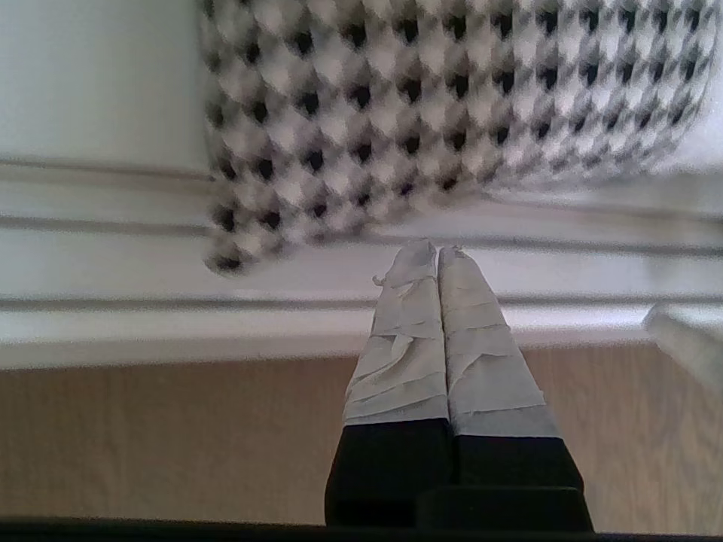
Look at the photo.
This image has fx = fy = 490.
[request] Tell me the distance between pixel [288, 373] and pixel [93, 105]. Measure in cm. A rough figure will do. Answer in JSON.
[reply] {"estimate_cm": 21}
[request] Are the camera and pixel [565, 251] separated by more than 20 cm? Answer in JSON.
[reply] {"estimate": true}
[request] If I'm looking through this camera, how far away is pixel [199, 282] in cm? A rough figure will do. Answer in JSON.
[reply] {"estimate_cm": 29}
[request] I need the actual distance from pixel [199, 282] to pixel [112, 77], not the on-screen one. Measure in cm. A rough figure will do. Answer in JSON.
[reply] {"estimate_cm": 12}
[request] Which one is less deep in the scene, pixel [129, 34] or pixel [288, 373]? Answer in JSON.
[reply] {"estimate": "pixel [129, 34]"}
[request] Does pixel [93, 105] lie beyond 50 cm of the camera? Answer in JSON.
[reply] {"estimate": false}
